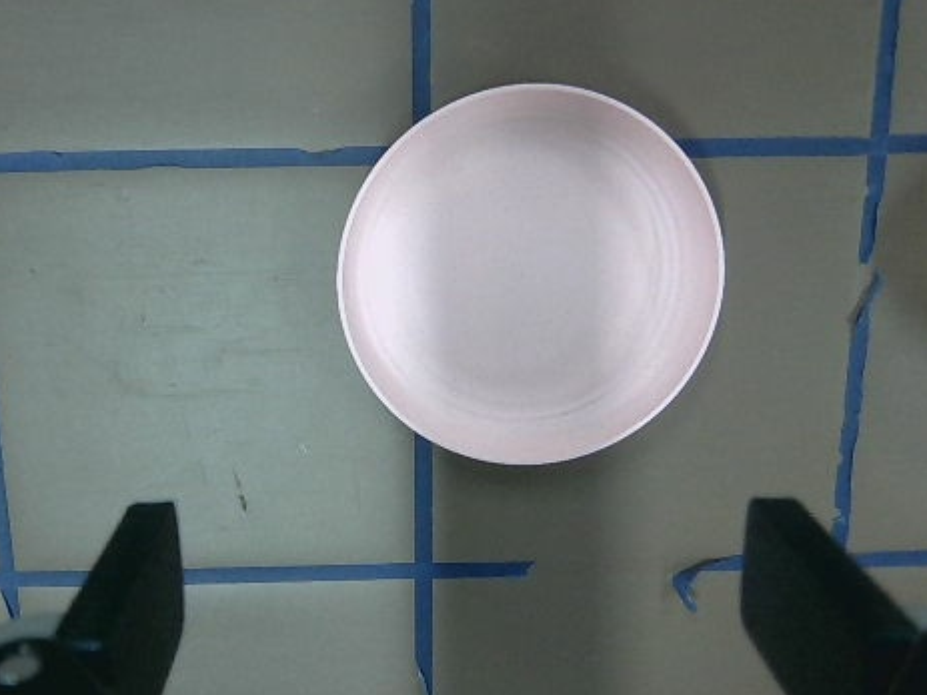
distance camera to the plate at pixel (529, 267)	0.493 meters
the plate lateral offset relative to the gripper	0.053 meters to the right
